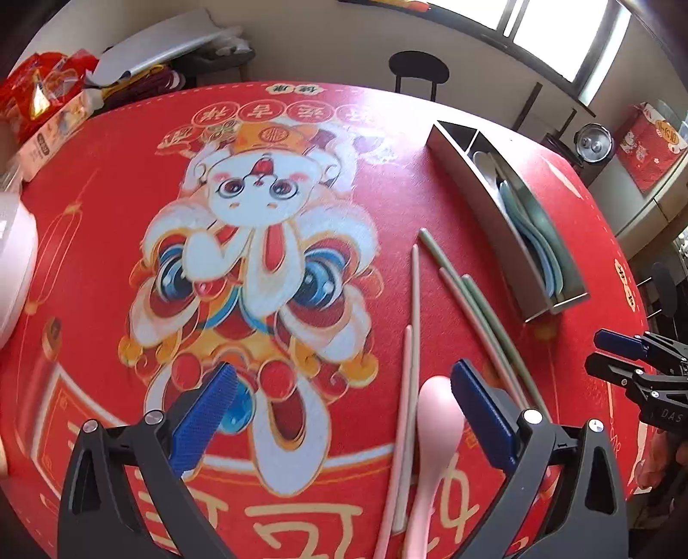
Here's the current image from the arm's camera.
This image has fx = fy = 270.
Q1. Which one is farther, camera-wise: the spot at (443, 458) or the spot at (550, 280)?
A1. the spot at (550, 280)

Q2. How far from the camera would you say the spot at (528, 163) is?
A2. 37.5 cm

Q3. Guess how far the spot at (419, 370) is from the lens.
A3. 17.6 cm

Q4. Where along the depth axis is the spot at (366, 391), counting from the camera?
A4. 16.5 cm

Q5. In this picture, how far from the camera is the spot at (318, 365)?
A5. 16.9 cm

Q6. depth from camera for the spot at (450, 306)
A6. 20.4 cm

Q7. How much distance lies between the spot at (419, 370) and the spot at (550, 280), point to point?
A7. 18.2 cm

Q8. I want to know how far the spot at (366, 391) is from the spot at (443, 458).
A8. 7.1 cm

